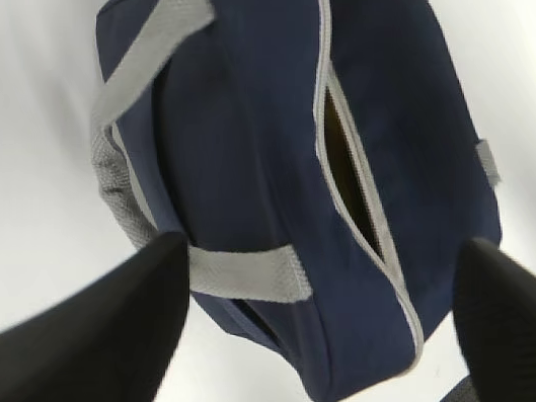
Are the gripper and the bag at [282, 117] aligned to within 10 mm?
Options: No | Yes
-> No
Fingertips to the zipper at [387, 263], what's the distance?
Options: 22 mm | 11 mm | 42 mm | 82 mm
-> 82 mm
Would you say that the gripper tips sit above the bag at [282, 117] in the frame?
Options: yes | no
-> no
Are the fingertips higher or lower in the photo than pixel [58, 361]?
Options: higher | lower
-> higher
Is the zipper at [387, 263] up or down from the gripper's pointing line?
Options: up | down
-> down
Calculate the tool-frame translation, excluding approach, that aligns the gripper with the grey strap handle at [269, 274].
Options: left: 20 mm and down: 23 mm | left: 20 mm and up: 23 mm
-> left: 20 mm and down: 23 mm
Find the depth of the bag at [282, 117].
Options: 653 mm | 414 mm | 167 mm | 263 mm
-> 167 mm
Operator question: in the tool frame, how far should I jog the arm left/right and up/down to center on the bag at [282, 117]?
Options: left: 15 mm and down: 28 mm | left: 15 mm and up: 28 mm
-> left: 15 mm and up: 28 mm
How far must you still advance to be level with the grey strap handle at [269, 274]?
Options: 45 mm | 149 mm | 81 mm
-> 45 mm
